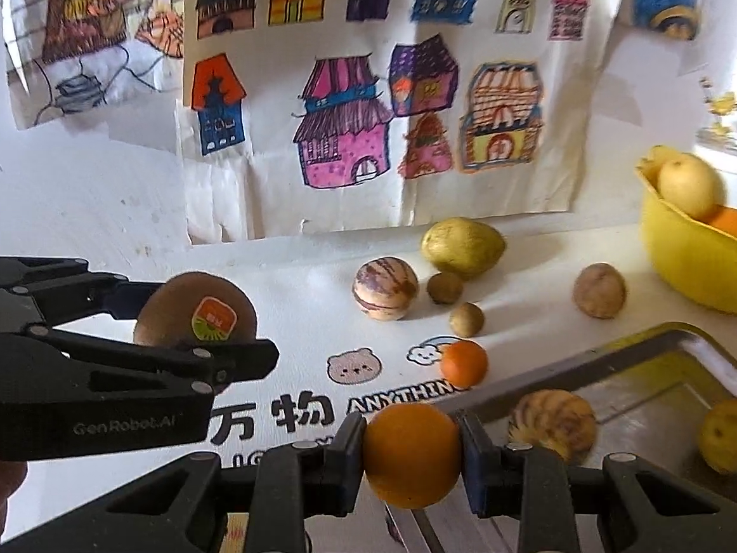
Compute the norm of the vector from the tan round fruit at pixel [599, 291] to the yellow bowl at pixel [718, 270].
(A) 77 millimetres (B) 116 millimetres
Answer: (B)
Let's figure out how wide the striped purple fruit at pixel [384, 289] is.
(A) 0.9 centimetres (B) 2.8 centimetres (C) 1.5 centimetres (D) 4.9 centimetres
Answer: (D)
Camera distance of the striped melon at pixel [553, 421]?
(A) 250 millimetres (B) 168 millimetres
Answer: (A)
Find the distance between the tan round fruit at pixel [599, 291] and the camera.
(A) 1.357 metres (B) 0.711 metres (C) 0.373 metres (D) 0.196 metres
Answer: (C)
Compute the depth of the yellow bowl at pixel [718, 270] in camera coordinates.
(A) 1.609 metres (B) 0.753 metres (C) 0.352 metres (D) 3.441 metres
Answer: (C)
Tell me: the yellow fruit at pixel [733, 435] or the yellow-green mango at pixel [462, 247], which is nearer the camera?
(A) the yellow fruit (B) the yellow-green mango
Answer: (A)
